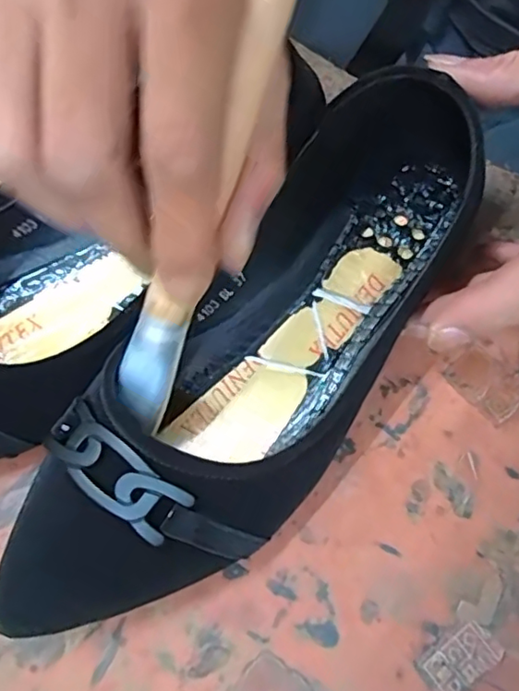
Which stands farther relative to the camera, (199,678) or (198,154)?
(199,678)

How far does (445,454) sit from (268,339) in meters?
0.084

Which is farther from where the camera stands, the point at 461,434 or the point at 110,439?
the point at 461,434

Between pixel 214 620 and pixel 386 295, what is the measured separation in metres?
0.140

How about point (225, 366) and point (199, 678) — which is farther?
point (225, 366)

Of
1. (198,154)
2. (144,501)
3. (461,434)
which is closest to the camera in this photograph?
(198,154)

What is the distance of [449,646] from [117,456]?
13.1 cm

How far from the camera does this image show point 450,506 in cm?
21.7

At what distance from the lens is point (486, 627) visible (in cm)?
20.0

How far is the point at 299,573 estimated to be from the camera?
0.214m

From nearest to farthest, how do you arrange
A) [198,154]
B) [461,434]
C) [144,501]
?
[198,154] < [144,501] < [461,434]

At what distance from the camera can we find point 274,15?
0.149 metres

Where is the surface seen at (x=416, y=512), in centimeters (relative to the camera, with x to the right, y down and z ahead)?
(6.0, 6.3, 21.7)

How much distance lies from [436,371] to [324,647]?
11.2 cm

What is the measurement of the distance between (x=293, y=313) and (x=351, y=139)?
0.073m

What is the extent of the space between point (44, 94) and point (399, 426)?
164 millimetres

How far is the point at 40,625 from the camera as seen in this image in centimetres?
19.5

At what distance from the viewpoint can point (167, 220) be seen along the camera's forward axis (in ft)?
0.528

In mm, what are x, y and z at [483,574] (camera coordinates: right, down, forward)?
(82, 83, 207)

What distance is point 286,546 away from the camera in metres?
0.218

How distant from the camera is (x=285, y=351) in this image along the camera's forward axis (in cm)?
24.0

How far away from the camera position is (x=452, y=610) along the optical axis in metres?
0.203

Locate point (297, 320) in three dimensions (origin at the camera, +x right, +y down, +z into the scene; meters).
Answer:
(0.017, -0.010, 0.243)
